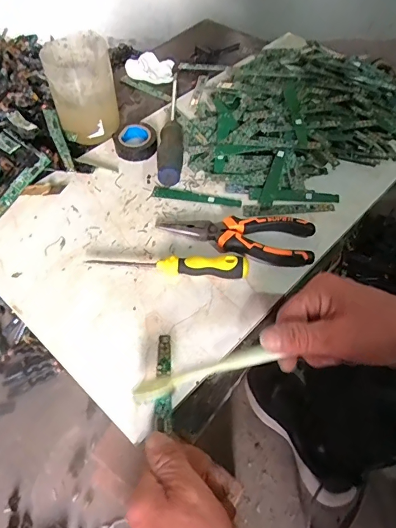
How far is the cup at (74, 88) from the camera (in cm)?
49.3
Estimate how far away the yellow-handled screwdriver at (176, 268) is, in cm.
39.6
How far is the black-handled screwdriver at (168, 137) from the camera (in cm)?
50.2
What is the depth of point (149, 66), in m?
0.61
